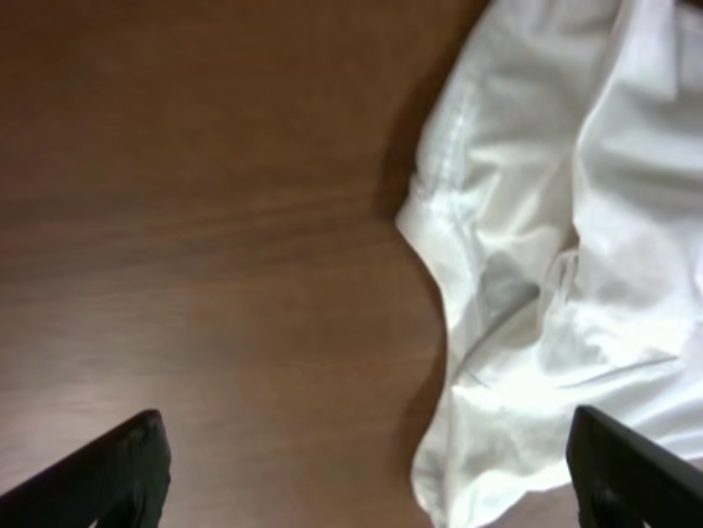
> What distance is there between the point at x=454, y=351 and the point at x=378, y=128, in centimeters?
Around 11.7 centimeters, point to point.
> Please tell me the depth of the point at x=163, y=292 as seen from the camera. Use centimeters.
Roughly 22.1 centimeters from the viewpoint.
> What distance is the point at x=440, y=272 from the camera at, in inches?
The camera is 8.9 inches from the point at x=440, y=272.
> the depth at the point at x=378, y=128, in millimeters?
About 201 millimeters from the camera.
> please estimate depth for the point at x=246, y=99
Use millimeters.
Roughly 194 millimeters from the viewpoint.
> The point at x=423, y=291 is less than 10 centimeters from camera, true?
No.
